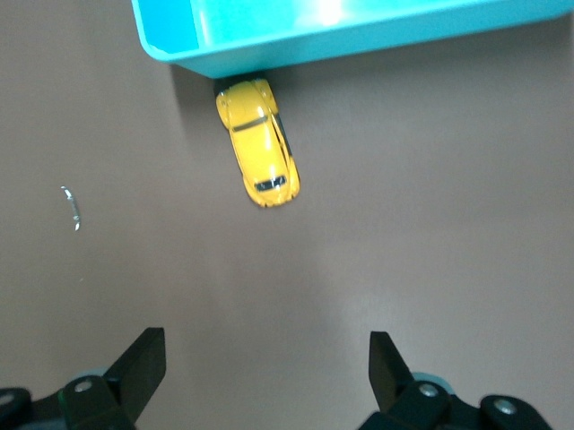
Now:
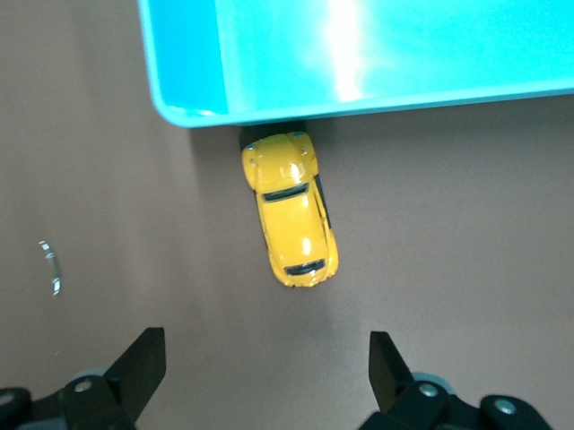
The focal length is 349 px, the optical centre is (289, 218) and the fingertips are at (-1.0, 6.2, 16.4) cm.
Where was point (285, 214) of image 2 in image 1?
[251, 140]
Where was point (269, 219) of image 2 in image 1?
[238, 145]
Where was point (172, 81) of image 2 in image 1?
[153, 22]
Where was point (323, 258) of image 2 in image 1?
[284, 174]
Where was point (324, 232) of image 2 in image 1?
[283, 154]
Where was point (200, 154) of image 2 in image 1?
[183, 104]
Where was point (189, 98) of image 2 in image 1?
[167, 40]
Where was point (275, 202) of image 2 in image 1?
[242, 132]
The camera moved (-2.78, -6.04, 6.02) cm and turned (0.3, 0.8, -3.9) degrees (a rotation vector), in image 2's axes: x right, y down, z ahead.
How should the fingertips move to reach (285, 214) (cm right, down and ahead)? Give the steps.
Same point in image 1: (251, 140)
Lens distortion: small
With the camera's turn undone = (251, 140) rotated by (-0.3, -0.8, 3.9) degrees = (251, 139)
Shift in y = 139 - 214 = -75 px
Pixels from centre = 139 - 218 = -79 px
Depth = (focal length * move down - pixels from centre * move ahead) / shift = (349 * (-6.04) - (-79) * 6.02) / (-75) = (-2107.96 - (-475.58)) / (-75) = -1632.38 / (-75) = 21.8 cm
Right of the camera = (x - centre x) * depth / focal length = (285 - 289) * 21.8 / 349 = -0.2 cm
Down from the camera = (y - centre y) * depth / focal length = (214 - 218) * 21.8 / 349 = -0.2 cm
From the fingertips = (right, down, depth) - fingertips = (-0.2, -0.2, 21.8) - (-1.0, 6.2, 16.4) = (0.8, -6.4, 5.4) cm
Between the fingers? no
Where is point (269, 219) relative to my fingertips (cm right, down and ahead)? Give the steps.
Same point in image 1: (238, 145)
Lens distortion: small
With the camera's turn undone = (238, 145) rotated by (-0.3, -0.8, 3.9) degrees = (238, 143)
Shift in y = 143 - 219 = -76 px
Pixels from centre = 143 - 218 = -75 px
Depth = (focal length * move down - pixels from centre * move ahead) / shift = (349 * (-6.04) - (-75) * 6.02) / (-76) = (-2107.96 - (-451.5)) / (-76) = -1656.46 / (-76) = 21.8 cm
Right of the camera = (x - centre x) * depth / focal length = (269 - 289) * 21.8 / 349 = -1.2 cm
Down from the camera = (y - centre y) * depth / focal length = (219 - 218) * 21.8 / 349 = 0.1 cm
From the fingertips = (right, down, depth) - fingertips = (-1.2, 0.1, 21.8) - (-1.0, 6.2, 16.4) = (-0.2, -6.1, 5.4) cm
Between the fingers? no
